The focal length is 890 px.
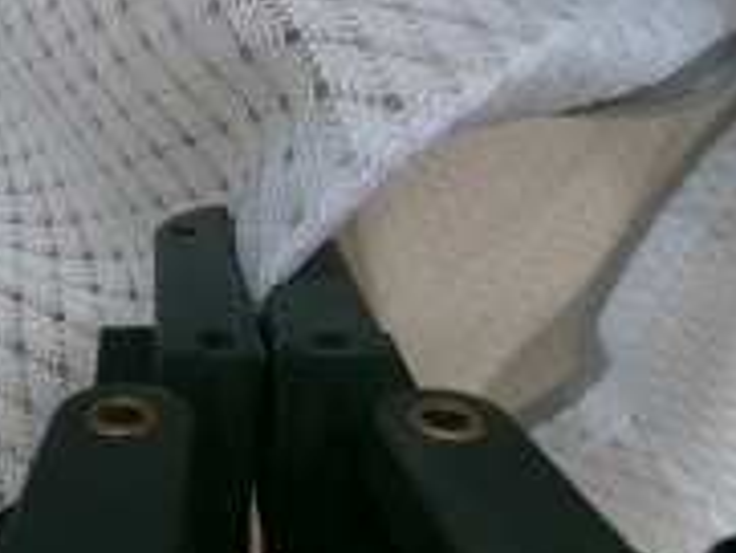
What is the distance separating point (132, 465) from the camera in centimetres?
6.7

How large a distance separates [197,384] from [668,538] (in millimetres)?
165

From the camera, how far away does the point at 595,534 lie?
6.6 cm

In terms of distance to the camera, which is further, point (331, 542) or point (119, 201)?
point (119, 201)

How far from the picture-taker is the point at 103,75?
160 mm

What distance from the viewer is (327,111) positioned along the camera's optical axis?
0.404 feet

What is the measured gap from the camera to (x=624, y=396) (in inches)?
9.17

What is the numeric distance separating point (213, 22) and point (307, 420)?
84mm

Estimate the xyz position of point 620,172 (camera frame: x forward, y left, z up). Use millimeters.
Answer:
(271, -69, 29)

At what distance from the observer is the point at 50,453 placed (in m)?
0.07

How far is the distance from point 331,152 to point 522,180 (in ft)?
0.50

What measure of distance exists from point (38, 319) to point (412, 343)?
0.12m

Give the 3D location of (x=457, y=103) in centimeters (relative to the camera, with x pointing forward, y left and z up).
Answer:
(12.5, -1.1, 2.3)

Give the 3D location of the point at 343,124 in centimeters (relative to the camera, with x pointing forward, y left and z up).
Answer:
(12.1, 0.4, 2.0)

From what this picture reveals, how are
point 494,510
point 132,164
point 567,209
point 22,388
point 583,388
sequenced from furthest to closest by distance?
point 567,209, point 583,388, point 132,164, point 22,388, point 494,510

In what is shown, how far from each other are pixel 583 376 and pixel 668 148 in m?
0.08

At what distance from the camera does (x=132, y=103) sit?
6.20 inches

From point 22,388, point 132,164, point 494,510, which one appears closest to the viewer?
point 494,510

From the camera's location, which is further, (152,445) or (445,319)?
(445,319)

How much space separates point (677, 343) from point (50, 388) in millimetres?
172

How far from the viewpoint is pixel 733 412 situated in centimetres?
23.7

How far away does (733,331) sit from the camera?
0.25 metres

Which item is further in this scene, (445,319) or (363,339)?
(445,319)
